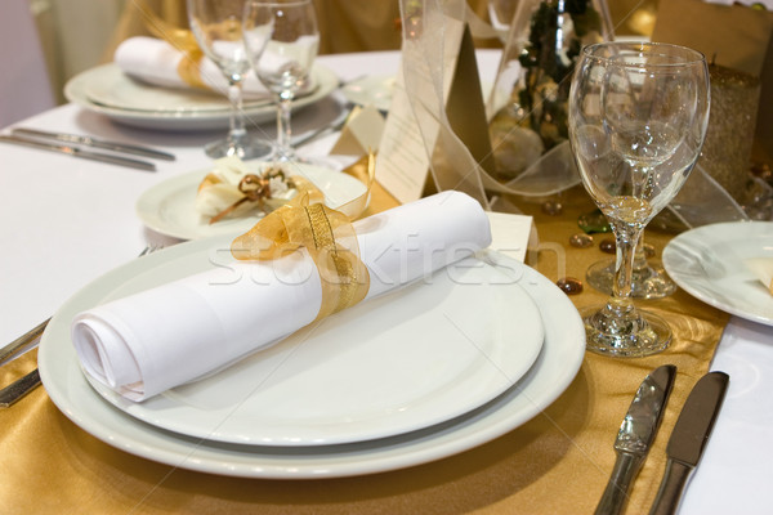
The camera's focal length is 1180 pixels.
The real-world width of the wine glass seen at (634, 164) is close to 0.062 m.
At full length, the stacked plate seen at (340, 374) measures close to 0.259 m.
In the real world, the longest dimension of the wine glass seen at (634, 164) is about 0.167 m.
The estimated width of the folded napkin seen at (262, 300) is 0.041 m.
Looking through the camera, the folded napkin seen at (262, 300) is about 0.598 m away.
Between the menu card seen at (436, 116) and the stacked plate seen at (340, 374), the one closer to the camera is the stacked plate.
